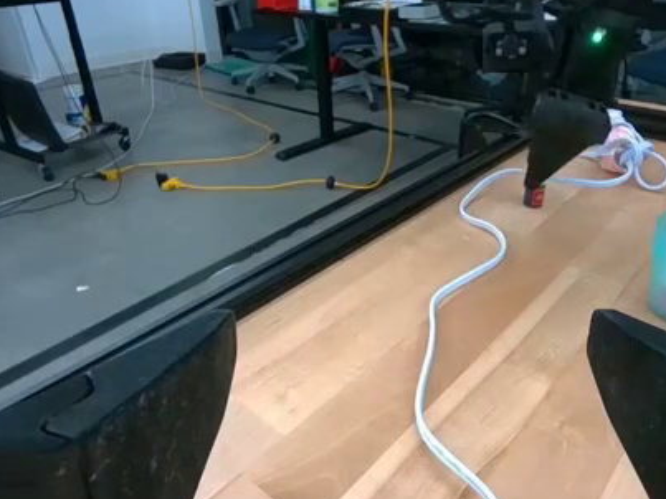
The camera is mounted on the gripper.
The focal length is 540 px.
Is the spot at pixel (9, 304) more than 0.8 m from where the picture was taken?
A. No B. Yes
B
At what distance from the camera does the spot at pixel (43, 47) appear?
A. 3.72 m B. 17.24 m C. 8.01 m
A
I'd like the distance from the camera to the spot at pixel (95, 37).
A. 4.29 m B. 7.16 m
A
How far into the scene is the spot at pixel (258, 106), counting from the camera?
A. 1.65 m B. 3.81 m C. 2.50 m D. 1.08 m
B
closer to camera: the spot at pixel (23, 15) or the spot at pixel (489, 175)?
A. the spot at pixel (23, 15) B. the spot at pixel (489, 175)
B
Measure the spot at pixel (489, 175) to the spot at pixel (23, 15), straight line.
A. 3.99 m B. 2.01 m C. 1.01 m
A
